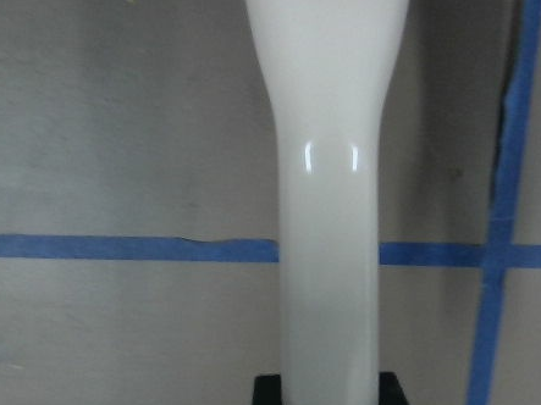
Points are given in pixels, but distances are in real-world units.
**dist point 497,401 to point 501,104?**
5.0 in

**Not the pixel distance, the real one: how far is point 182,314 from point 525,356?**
5.6 in

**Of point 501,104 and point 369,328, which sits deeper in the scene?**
point 501,104

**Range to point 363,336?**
5.0 in

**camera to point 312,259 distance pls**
4.9 in

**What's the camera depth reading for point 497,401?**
9.4 in

